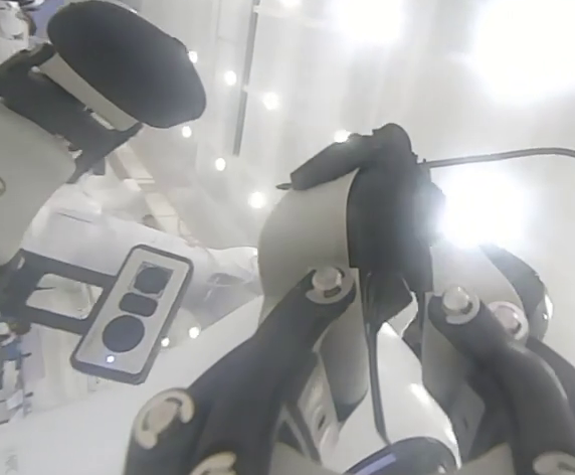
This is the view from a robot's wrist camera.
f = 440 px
So is the point at x=171, y=60 further from the camera than 10 cm, would you say?
yes
Which of the point at x=15, y=96 and the point at x=434, y=341 is at the front, depth-wise?
point at x=434, y=341
From the camera, how far is the point at x=295, y=215 in centimetres?
12.8
By what amount is the point at x=351, y=208 deeper than the point at x=543, y=440 in centimetres?
5.7
